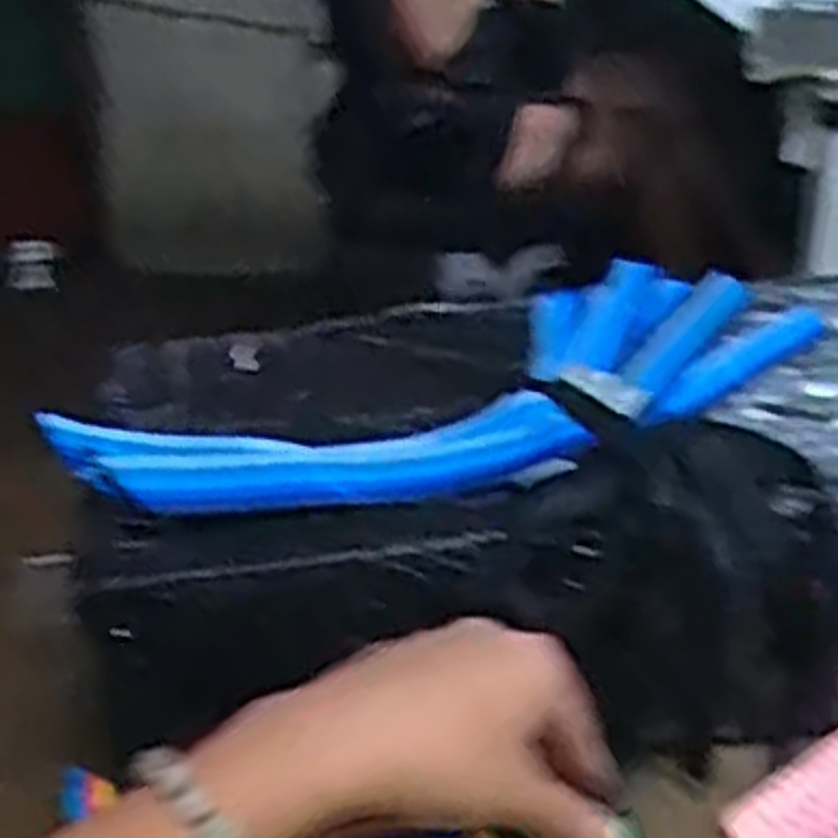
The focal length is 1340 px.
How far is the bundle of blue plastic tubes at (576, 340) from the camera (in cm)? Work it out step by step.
Edges: (99, 492), (809, 310)
True size ≈ 29.8 cm
Size in pixels = √((809 − 99)² + (492 − 310)²) = 733 px
Depth = focal length × true size ÷ size in pixels = 1340 × 29.8 ÷ 733 = 54.5 cm
